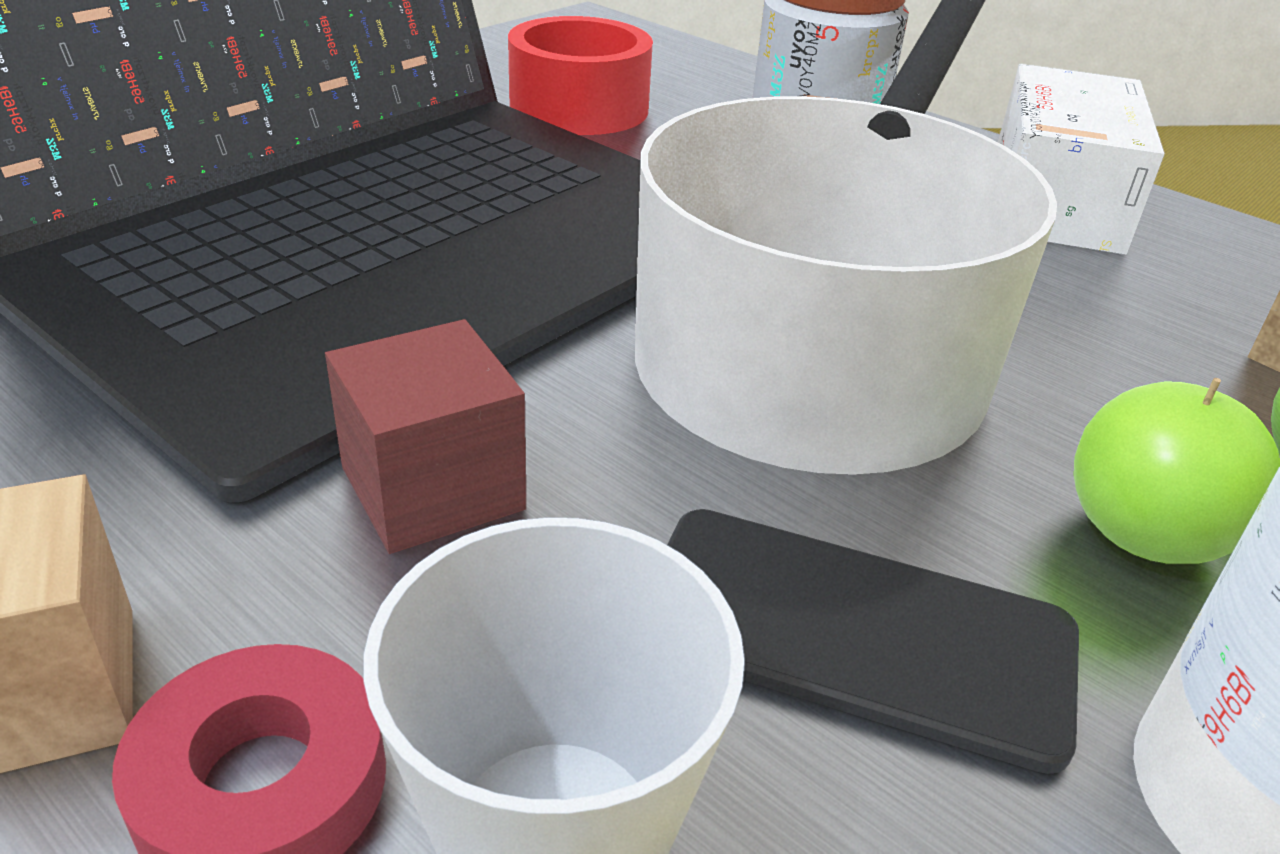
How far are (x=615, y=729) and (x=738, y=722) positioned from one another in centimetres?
4.5

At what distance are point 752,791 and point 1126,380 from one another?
0.300 metres

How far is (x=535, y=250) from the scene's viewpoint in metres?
0.540

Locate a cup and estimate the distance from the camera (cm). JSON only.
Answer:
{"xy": [553, 688], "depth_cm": 30.3}

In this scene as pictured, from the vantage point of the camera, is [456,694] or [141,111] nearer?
[456,694]

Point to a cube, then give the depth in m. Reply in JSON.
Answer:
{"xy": [429, 432], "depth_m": 0.357}

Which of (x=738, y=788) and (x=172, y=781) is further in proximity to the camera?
(x=738, y=788)

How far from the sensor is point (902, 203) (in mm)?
517

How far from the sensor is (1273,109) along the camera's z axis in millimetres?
3132

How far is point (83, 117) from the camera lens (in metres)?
0.523

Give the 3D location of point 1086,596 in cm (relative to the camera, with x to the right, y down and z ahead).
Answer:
(16.1, 6.1, 38.1)

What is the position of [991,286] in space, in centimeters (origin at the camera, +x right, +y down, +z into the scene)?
(13.0, -5.2, 38.8)

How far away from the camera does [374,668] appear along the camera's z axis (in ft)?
0.778

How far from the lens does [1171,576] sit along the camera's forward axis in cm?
39.2

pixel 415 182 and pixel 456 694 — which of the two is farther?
pixel 415 182

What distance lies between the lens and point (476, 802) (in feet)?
0.698

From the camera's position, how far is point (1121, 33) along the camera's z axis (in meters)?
2.903

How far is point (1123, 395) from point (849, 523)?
0.111m

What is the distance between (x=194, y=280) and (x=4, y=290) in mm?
82
